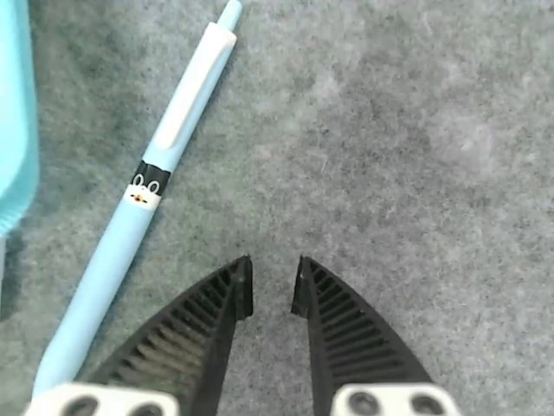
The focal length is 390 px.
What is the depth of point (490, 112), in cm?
15.3
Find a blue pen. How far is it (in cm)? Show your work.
Location: (64, 355)
Edges: (125, 193), (155, 208)
Span in pixels = sqrt((155 - 125)^2 + (208 - 193)^2) = 34 px
Real span ≈ 1.0 cm
Depth = focal length * real span / span in pixels = 390 * 1.0 / 34 = 11.5 cm
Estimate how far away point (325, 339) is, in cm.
9.4
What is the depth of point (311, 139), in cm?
14.1
